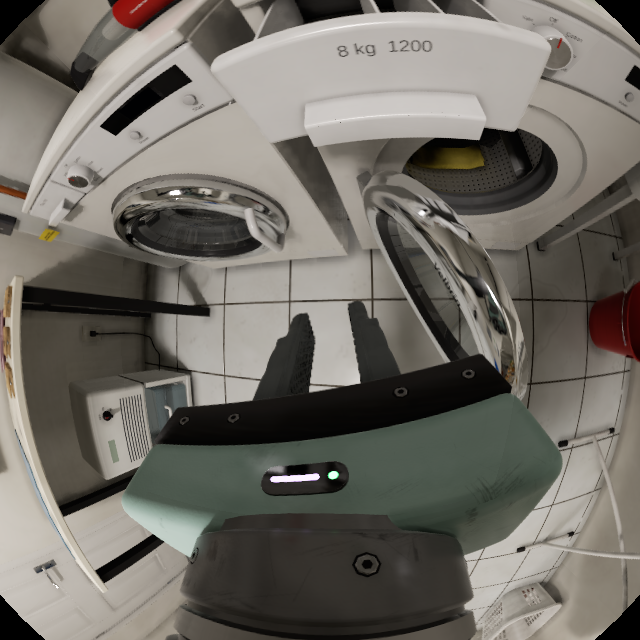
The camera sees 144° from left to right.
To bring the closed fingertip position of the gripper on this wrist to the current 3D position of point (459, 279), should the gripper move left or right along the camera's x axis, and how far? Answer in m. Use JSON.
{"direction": "right", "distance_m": 0.119}

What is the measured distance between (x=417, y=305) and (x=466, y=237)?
0.39m

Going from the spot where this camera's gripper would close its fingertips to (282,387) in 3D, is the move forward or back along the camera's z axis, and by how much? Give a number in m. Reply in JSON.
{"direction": "back", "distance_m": 0.084}

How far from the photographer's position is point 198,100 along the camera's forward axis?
0.620 feet

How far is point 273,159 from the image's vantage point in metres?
0.34

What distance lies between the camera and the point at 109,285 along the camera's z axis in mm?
973

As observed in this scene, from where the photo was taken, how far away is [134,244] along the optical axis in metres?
0.52

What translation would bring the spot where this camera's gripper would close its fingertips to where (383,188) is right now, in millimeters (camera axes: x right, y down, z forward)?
(68, -160, 86)

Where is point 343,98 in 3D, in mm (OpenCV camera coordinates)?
(16, -149, 125)

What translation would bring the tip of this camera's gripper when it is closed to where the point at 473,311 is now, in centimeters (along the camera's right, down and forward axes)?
(13.4, -1.0, 2.1)

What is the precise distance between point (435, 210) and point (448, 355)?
38.0 centimetres

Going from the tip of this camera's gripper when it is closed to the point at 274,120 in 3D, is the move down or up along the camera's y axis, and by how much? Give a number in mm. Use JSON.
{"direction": "up", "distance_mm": 153}

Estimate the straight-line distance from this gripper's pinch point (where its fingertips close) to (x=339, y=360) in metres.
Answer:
0.73

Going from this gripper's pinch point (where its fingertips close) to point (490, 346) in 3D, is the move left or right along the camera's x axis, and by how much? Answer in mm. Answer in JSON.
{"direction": "right", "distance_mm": 157}

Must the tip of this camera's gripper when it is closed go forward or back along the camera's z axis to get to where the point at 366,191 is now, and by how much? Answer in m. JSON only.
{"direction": "forward", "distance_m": 0.148}

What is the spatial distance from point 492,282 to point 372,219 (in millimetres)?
296

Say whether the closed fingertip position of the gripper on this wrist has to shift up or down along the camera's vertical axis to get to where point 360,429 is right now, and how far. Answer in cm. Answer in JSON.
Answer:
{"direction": "down", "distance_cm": 2.5}

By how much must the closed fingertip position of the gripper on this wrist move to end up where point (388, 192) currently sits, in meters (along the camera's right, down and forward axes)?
(0.071, -0.150, 0.076)

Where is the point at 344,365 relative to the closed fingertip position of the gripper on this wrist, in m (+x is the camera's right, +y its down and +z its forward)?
(0.079, 0.160, 0.706)

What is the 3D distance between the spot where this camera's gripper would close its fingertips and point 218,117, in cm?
29.1
